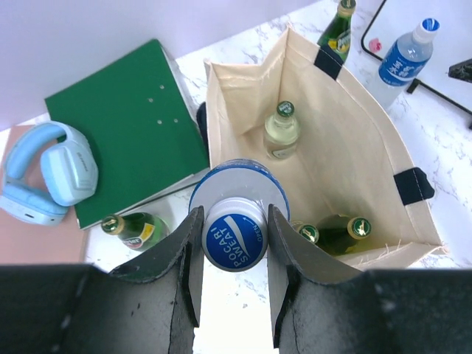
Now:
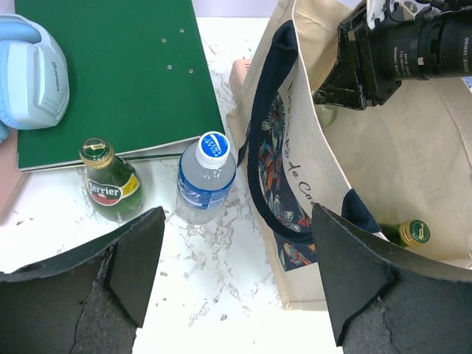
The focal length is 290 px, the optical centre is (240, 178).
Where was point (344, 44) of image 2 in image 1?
moved
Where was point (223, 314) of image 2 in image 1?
[244, 303]
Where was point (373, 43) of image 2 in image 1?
moved
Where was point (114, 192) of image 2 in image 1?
[136, 240]
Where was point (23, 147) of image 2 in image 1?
[80, 213]
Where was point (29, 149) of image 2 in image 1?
[84, 213]
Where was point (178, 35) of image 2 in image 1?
[160, 92]
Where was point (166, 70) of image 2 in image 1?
[158, 126]
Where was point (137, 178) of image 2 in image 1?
[151, 224]
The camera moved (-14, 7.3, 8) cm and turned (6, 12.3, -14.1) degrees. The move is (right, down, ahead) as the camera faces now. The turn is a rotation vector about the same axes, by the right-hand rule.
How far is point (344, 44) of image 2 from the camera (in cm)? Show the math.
Same point in image 1: it moved, so can't triangulate
Estimated depth ≈ 30.4 cm
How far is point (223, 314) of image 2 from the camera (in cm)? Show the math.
Same point in image 1: (244, 303)
Lens distortion: small
With the camera's turn undone = (244, 303) rotated by (-6, -12.3, 14.1) degrees = (142, 334)
Parallax in x = 142 - 223 = -81 px
Pixels from centre = 142 - 240 = -98 px
Depth = (focal length × move right - pixels from centre × move ahead) / parallax = (290 × (-14) - (-98) × 8) / (-81) = (-4060 - (-784)) / (-81) = -3276 / (-81) = 40.4 cm
